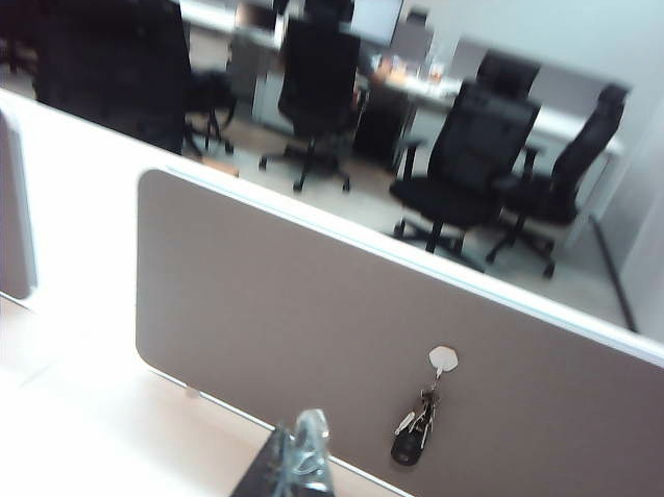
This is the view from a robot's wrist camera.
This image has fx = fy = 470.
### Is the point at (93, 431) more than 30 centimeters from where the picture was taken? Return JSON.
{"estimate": true}

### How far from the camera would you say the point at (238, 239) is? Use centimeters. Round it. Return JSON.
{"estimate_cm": 56}

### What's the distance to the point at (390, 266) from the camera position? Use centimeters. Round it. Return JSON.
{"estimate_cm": 51}

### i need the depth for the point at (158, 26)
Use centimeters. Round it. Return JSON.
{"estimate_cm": 170}

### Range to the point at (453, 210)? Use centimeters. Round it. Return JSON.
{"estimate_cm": 249}

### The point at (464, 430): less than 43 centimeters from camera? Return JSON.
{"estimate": false}

